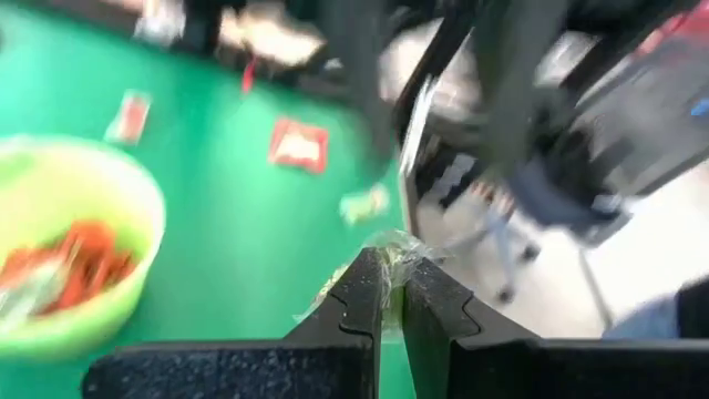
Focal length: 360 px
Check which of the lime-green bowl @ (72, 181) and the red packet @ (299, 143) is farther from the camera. The red packet
